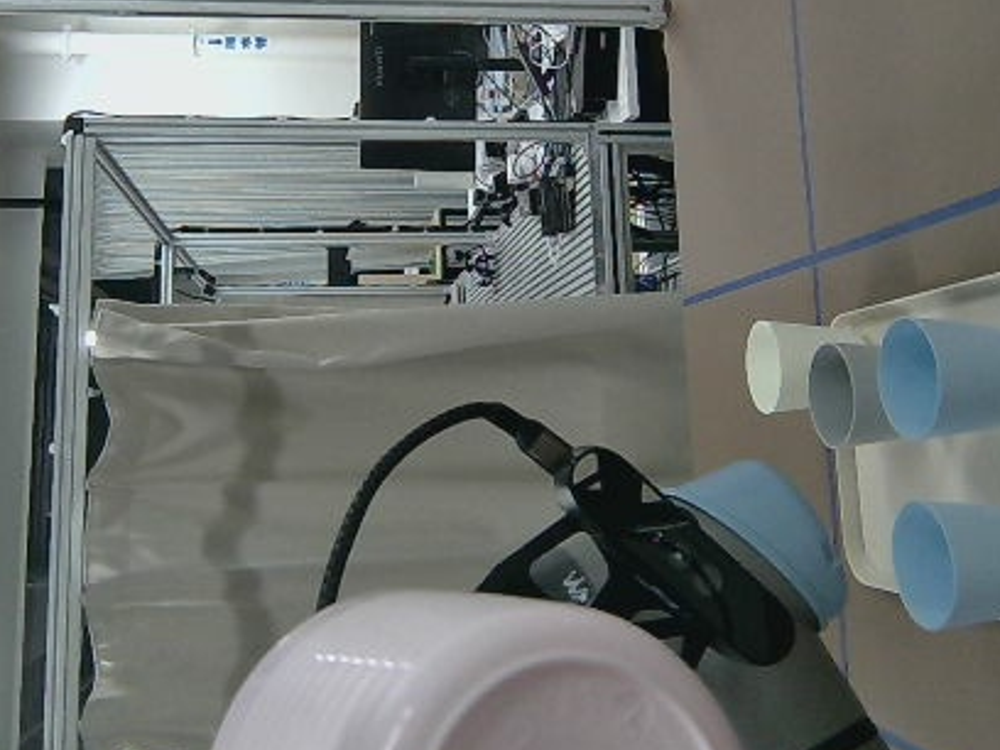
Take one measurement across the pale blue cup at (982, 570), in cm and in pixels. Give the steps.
Real size ≈ 6.5 cm
Endpoints: (973, 504), (989, 618)
Size in pixels = √((989 - 973)² + (618 - 504)²) = 115 px
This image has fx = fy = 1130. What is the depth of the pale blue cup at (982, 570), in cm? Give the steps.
Distance = focal length · real size / size in pixels = 1130 · 6.5 / 115 = 63.9 cm
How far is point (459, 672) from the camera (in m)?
0.26
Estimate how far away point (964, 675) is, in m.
0.79
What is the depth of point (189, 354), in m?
1.94
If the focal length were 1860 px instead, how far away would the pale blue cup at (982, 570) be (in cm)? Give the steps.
Distance = focal length · real size / size in pixels = 1860 · 6.5 / 115 = 105.1 cm
